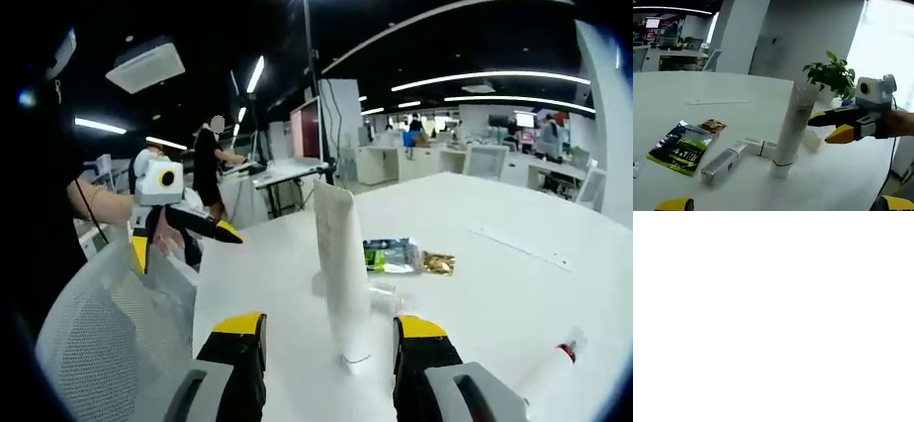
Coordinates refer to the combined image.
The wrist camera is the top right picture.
From this vantage point, how far off is the green sachet @ (682,145)?
[1] 1265 mm
[2] 283 mm
[3] 134 mm
[4] 599 mm
2
Width of the tall white tube @ (791,127) please.
[1] 176 mm
[2] 81 mm
[3] 38 mm
3
